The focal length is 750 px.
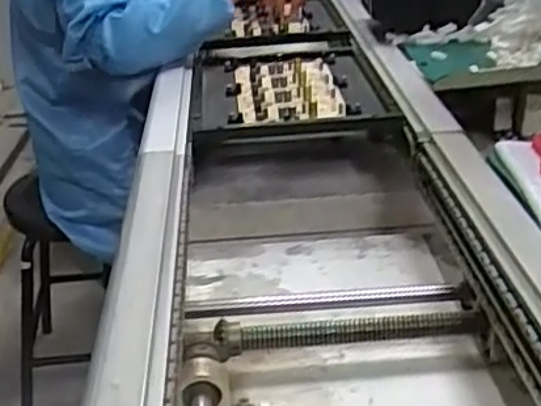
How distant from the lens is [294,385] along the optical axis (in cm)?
61.2

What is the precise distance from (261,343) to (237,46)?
642 millimetres

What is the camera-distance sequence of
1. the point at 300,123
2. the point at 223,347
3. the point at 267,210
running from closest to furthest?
1. the point at 223,347
2. the point at 300,123
3. the point at 267,210

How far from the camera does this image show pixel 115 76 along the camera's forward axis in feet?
3.433

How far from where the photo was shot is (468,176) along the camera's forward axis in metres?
0.712

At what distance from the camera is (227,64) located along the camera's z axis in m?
1.050

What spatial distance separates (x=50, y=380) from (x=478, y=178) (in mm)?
1131

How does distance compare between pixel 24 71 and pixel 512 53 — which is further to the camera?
pixel 24 71

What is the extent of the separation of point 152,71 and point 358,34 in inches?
12.54

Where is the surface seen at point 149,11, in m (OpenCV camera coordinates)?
(-0.165, -0.263, 1.025)

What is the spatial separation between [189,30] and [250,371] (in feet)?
1.915

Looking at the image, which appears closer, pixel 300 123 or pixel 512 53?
pixel 300 123

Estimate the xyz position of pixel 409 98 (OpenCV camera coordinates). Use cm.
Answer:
(15.9, -12.0, 86.7)

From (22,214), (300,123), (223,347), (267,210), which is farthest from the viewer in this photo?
(22,214)

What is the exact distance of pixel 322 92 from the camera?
93.4 centimetres

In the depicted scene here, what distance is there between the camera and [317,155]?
103.8 cm

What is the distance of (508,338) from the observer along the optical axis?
1.772 feet

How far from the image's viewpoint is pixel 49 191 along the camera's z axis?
1285 millimetres

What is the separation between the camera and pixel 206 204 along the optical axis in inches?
35.49

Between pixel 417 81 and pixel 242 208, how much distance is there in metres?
0.263

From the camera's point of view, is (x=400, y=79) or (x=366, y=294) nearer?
(x=366, y=294)

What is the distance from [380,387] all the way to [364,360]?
0.030m

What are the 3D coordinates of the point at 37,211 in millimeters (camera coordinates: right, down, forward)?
(-395, 14, 1267)
